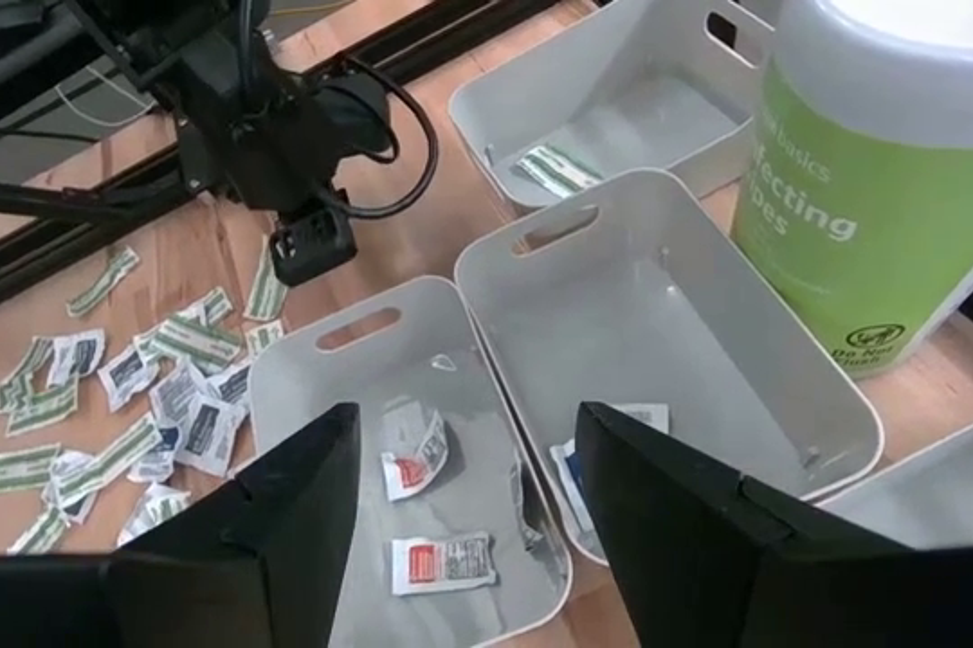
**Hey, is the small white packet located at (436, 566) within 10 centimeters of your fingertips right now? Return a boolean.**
False

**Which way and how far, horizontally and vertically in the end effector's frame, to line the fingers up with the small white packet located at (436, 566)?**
Left by 0.3 centimeters / down by 19.3 centimeters

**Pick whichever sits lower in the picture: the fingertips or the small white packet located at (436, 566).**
The small white packet located at (436, 566)

